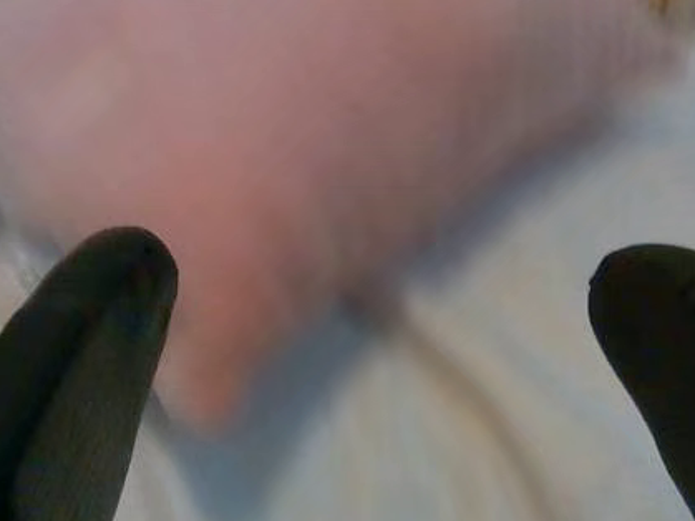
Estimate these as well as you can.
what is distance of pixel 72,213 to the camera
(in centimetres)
23.5

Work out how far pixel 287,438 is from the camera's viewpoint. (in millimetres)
285

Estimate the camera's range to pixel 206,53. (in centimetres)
25.2

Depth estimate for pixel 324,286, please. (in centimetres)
26.0

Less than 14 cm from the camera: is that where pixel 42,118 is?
No

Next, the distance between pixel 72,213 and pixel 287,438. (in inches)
4.9

